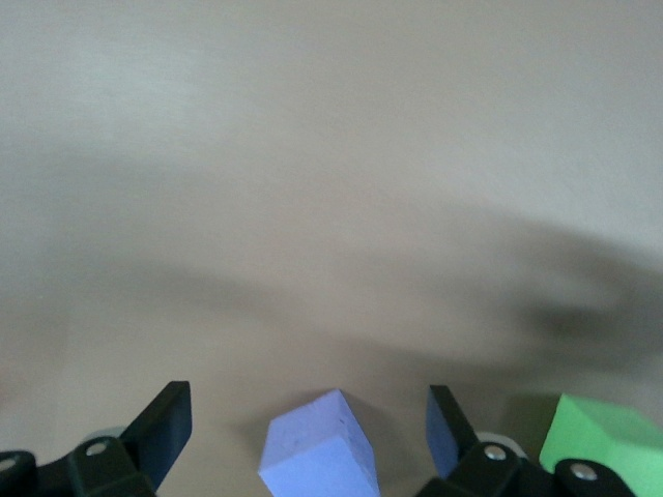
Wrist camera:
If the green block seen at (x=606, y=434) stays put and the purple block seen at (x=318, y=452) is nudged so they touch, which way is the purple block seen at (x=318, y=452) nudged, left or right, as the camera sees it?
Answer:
right
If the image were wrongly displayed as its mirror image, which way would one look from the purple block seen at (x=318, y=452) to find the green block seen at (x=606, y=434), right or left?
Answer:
left
